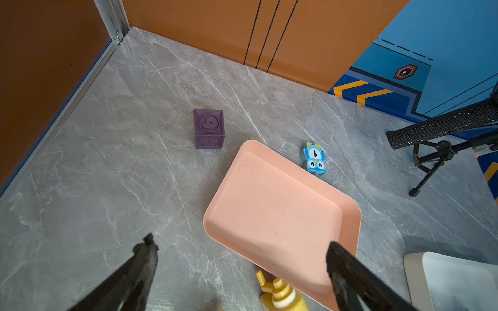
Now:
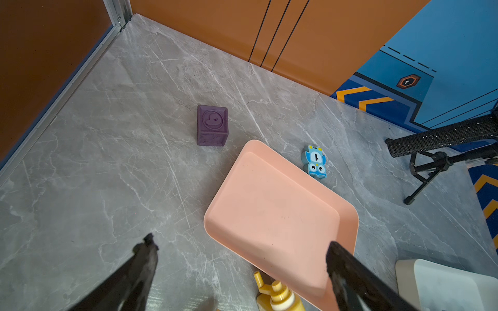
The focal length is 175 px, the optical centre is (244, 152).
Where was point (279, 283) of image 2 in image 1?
[280, 280]
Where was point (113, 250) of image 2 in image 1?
[117, 254]
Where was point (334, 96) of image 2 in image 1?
[332, 92]
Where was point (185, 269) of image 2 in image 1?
[188, 271]
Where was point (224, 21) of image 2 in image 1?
[217, 27]
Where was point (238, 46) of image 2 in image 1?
[232, 50]
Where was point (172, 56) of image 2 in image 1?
[169, 65]
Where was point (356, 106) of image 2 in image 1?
[355, 100]
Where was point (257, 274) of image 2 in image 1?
[259, 272]
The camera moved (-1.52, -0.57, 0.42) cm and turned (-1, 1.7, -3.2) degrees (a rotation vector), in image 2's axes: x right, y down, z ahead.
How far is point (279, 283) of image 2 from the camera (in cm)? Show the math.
Same point in image 1: (280, 280)
Lens distortion: small, but non-square pixels can throw off triangulation
Depth by eye ≈ 24.1 cm
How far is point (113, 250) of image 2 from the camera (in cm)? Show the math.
Same point in image 1: (117, 254)
Lens distortion: small, but non-square pixels can throw off triangulation
Depth by eye ≈ 25.5 cm
